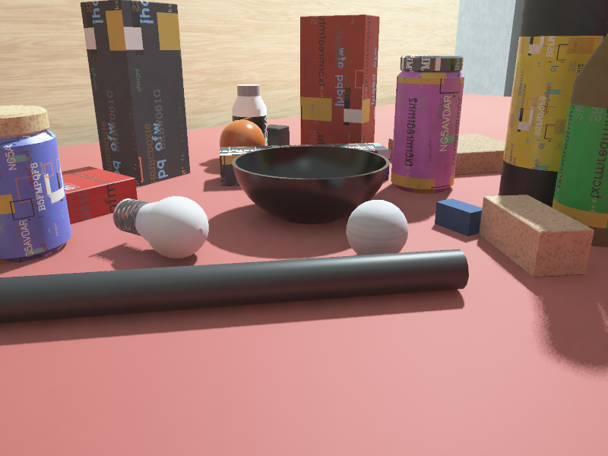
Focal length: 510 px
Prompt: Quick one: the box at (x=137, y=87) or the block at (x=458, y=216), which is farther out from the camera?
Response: the box

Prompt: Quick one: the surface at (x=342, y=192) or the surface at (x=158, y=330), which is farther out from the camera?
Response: the surface at (x=342, y=192)

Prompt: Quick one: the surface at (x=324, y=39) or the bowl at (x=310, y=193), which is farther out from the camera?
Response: the surface at (x=324, y=39)

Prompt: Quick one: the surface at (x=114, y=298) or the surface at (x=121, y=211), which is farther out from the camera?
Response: the surface at (x=121, y=211)

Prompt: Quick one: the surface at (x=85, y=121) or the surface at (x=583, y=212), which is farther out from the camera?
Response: the surface at (x=85, y=121)

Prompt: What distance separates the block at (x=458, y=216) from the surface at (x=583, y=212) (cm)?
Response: around 9.0 cm

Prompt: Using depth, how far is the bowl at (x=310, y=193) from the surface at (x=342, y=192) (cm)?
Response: around 2.5 cm

